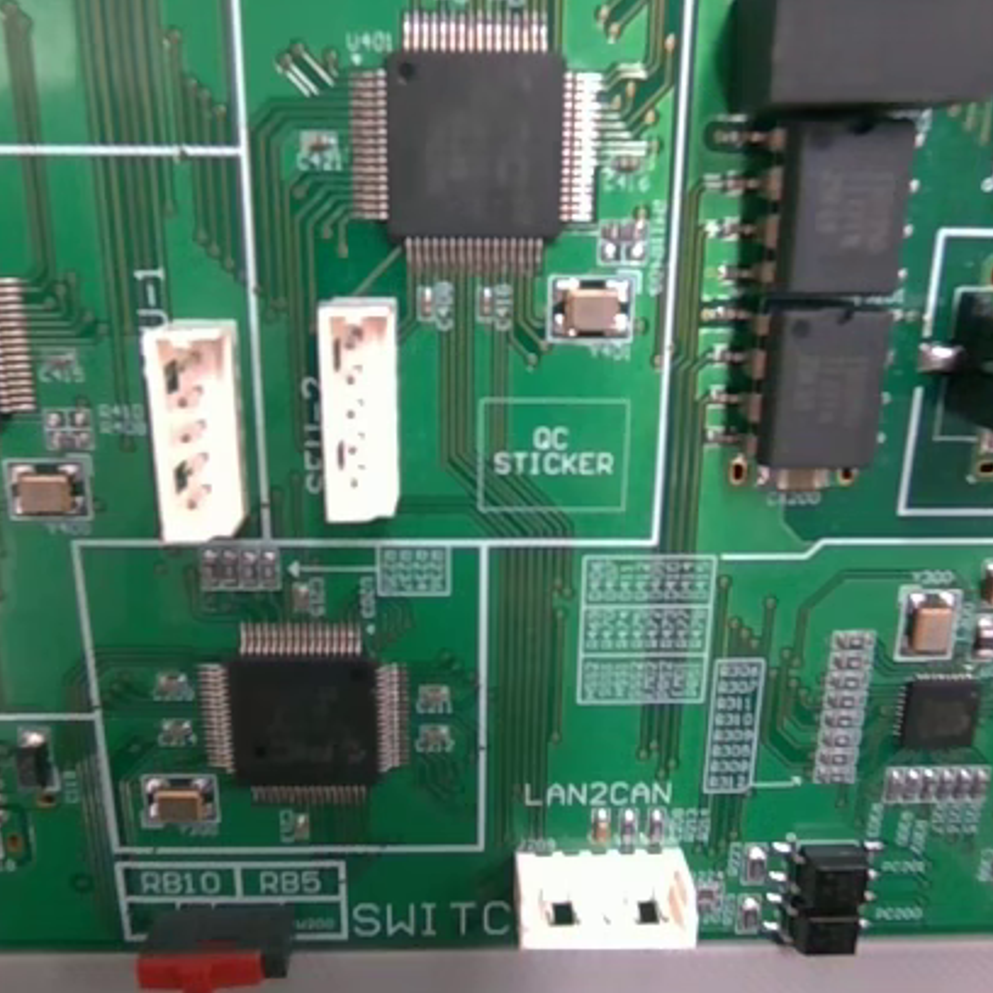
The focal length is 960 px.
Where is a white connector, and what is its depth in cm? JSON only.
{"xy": [609, 904], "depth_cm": 6.7}
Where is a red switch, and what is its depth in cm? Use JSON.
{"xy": [205, 967], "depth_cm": 6.4}
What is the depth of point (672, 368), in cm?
5.8
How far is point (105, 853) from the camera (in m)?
0.07
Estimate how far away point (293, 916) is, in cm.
7.0
